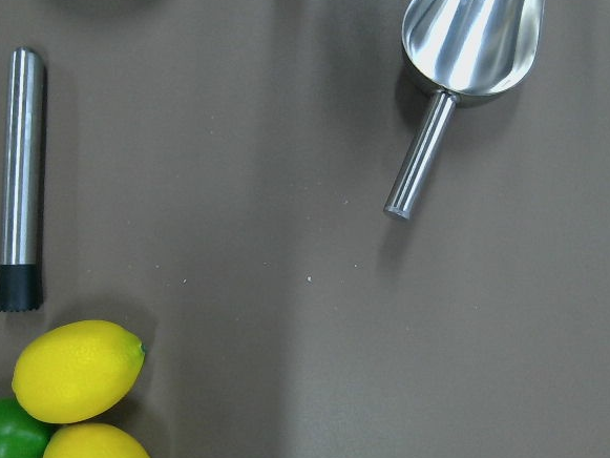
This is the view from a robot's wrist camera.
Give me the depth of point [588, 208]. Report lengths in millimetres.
365mm.
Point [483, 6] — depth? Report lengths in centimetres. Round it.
36cm.
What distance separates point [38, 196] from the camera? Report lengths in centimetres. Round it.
39cm.
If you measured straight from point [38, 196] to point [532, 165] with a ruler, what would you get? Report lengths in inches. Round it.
15in.
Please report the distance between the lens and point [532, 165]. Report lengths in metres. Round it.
0.37m.
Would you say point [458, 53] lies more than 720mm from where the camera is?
Nope.
